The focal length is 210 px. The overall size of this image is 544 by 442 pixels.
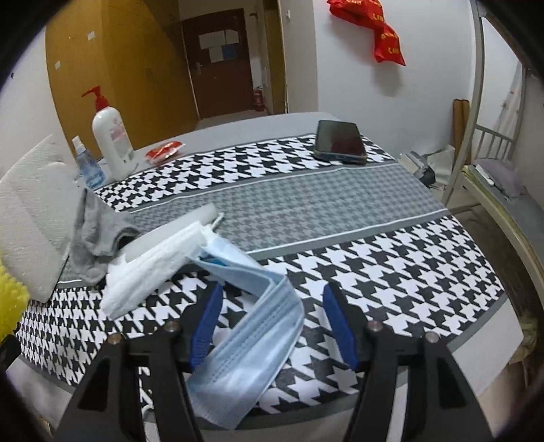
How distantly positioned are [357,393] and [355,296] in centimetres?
7.0

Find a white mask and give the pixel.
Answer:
(149, 268)

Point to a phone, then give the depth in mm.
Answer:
(340, 141), 292 mm

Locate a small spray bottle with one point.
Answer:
[86, 167]

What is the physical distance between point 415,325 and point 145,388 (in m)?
0.200

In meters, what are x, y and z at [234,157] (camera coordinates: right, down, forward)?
(-0.058, -0.113, 0.302)

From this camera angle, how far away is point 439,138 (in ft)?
4.213

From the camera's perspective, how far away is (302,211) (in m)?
0.204

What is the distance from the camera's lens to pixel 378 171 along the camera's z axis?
24.7cm

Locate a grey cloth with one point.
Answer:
(99, 234)

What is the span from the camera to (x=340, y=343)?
82mm

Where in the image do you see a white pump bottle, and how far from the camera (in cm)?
[111, 139], 25.8 cm

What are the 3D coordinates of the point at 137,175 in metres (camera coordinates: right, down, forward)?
(-0.250, -0.103, 0.316)

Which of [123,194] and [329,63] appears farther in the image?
[329,63]

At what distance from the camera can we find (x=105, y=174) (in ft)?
1.187

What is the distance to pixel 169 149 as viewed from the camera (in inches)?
12.71

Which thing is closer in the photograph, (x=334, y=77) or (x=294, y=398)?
(x=294, y=398)

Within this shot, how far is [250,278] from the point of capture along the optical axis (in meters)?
0.124

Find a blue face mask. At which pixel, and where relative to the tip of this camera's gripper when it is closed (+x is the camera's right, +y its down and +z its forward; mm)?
[251, 340], offset (-12, 21, -29)

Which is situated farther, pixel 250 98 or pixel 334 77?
pixel 250 98

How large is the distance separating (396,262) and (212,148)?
0.332m

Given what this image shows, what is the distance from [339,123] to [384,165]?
0.147 metres

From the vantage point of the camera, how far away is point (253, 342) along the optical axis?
10.0cm
